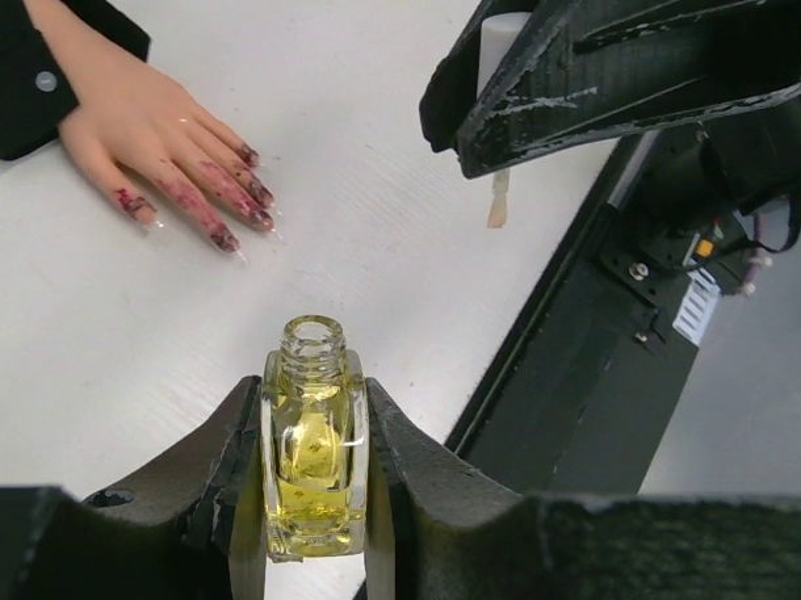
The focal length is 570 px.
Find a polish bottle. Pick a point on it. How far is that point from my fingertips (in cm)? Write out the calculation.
Where the fingertips would meet: pixel (316, 391), depth ≈ 14.9 cm
Polish bottle: pixel (313, 386), depth ≈ 11.6 cm
Ahead = object depth − fingertip depth = 11.6 − 14.9 = -3.3 cm
Right of the fingertips ≈ 0.0 cm
Down from the fingertips ≈ -0.5 cm
Straight-line distance = √(ahead² + right² + down²) = √((-3.3)² + 0.0² + (-0.5)²) = 3.3 cm
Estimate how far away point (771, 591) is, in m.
0.030
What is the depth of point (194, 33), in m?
0.424
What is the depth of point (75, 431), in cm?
33.8
